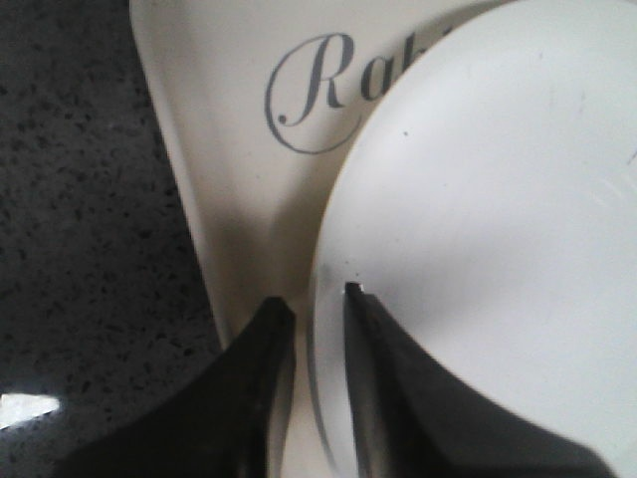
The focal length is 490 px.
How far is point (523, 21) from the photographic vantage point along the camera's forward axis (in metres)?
0.146

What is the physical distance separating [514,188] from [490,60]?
41mm

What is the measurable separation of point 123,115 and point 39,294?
4.8cm

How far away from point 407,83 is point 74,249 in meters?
0.098

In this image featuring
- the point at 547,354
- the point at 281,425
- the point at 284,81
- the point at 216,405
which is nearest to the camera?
the point at 216,405

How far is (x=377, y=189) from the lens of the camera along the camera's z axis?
142 millimetres

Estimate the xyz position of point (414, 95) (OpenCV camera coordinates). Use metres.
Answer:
(0.027, -0.035, 0.141)

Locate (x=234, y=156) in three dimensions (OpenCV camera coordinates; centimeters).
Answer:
(-2.3, -1.6, 13.1)

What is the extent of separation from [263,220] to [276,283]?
18 mm

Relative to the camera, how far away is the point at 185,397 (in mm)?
74

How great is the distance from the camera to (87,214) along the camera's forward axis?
121mm

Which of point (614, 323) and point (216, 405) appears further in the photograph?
point (614, 323)

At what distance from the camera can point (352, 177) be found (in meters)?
0.138

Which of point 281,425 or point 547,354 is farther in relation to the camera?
point 547,354

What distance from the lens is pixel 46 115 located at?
0.118 m

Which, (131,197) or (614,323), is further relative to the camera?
(614,323)

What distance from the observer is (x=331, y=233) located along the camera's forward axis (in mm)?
136

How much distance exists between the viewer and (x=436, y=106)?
14.6 centimetres

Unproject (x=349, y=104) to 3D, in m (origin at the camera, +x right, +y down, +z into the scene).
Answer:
(0.009, -0.033, 0.141)

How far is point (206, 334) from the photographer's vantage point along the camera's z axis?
13.1 centimetres

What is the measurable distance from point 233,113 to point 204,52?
0.017 meters

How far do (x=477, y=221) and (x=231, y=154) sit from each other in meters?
0.079

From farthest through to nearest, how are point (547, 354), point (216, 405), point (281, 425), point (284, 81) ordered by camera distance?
point (547, 354) → point (284, 81) → point (281, 425) → point (216, 405)
